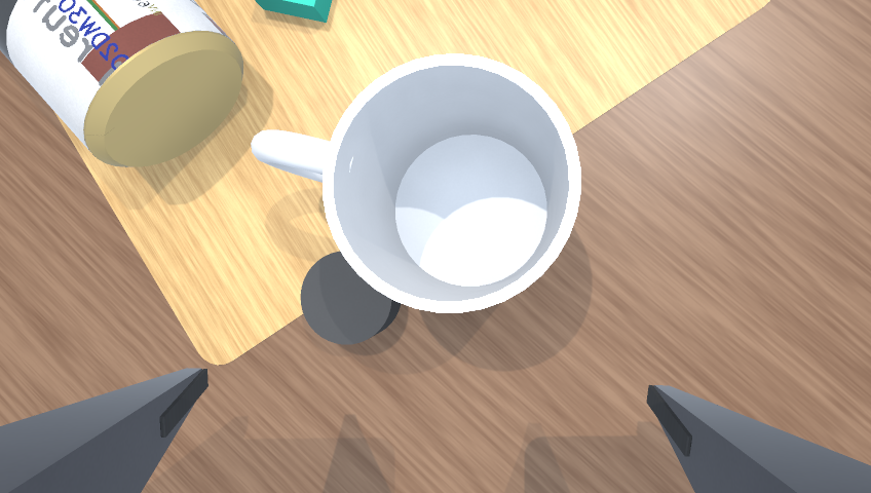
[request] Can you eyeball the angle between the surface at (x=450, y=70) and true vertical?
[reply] 1°.
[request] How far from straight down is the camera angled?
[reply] 7°.
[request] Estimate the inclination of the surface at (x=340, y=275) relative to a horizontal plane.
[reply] 0°.
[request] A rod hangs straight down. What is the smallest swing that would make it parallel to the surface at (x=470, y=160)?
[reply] 90°.
